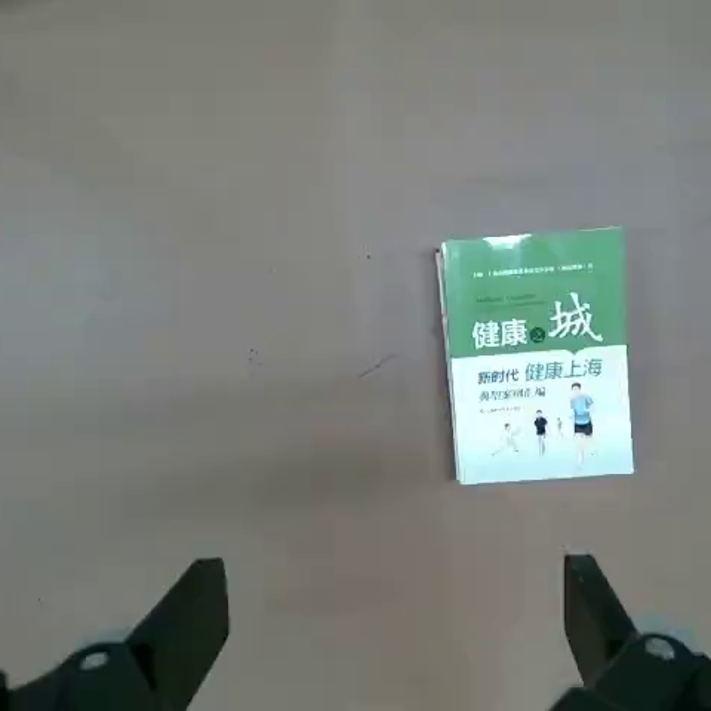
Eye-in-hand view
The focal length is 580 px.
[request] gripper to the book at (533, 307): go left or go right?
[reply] Right
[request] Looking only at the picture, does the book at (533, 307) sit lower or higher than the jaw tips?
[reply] Higher
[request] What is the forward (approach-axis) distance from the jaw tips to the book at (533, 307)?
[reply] 40.8 centimeters
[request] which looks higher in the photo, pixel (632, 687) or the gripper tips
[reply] The gripper tips
